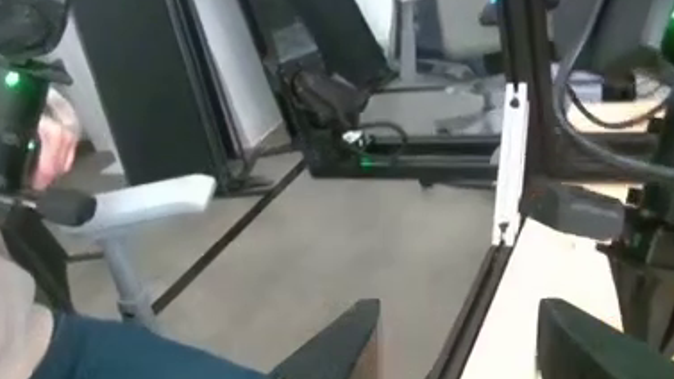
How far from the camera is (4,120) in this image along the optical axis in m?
0.54

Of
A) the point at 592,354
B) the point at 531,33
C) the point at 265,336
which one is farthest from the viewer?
the point at 265,336

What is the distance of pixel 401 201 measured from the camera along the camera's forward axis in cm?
223.0

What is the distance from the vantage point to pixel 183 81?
2.62 m

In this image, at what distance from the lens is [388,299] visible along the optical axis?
1.73 m

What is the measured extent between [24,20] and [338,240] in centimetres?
162.7

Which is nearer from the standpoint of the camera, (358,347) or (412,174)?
(358,347)

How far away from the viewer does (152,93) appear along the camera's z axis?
8.849 feet

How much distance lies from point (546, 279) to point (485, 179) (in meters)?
0.17

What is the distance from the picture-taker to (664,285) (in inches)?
11.05

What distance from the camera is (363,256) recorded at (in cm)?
197.3

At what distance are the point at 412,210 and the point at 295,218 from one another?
0.48 meters

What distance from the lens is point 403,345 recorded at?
1549 millimetres

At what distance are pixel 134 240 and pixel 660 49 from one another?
2.56 metres

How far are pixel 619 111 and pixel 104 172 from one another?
9.575 ft

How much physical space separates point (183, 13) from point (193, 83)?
0.28m

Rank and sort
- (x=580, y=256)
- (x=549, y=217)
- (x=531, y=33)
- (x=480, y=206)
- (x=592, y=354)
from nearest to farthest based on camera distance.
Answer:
(x=592, y=354)
(x=549, y=217)
(x=580, y=256)
(x=531, y=33)
(x=480, y=206)

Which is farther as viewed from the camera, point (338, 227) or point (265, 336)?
point (338, 227)

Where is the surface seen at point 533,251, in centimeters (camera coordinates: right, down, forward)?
(17.2, 5.4, 48.6)

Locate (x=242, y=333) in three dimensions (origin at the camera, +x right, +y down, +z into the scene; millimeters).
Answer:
(-283, 442, 1810)

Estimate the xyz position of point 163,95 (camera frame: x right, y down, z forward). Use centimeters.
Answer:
(-74.3, -40.6, 268.1)

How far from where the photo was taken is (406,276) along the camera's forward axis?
1.81 metres

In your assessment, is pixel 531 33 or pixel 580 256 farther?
pixel 531 33
